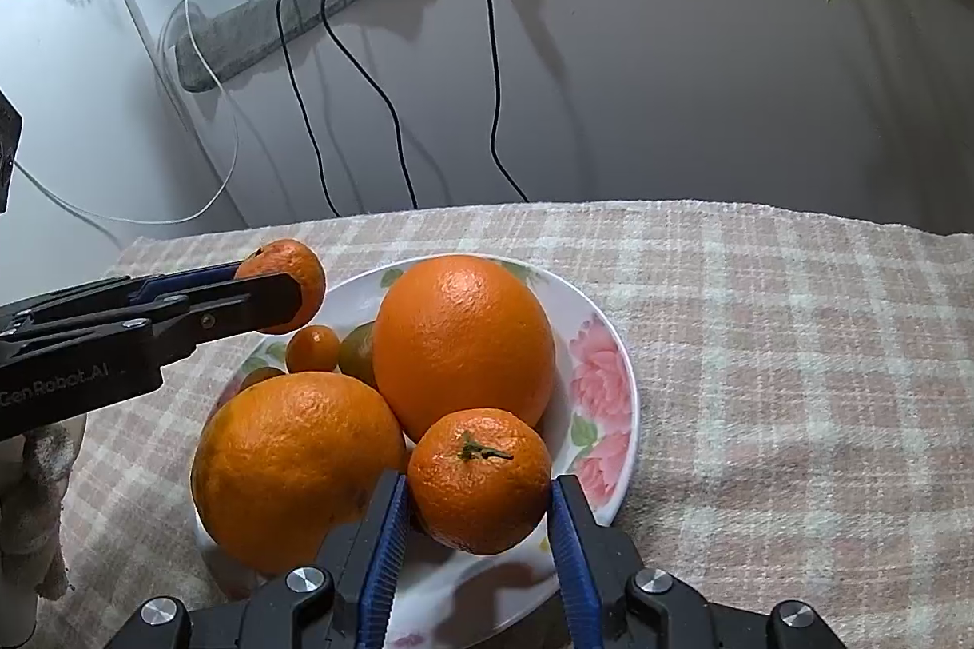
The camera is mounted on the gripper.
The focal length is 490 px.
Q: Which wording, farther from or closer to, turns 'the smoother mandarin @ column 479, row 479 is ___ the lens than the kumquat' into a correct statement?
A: closer to
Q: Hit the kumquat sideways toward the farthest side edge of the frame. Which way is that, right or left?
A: right
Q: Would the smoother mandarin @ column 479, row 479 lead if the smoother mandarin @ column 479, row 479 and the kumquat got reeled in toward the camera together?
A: yes
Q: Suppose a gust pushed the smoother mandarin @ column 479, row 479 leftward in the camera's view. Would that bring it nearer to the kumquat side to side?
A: yes
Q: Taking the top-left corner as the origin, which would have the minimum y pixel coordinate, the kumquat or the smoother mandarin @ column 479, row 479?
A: the kumquat
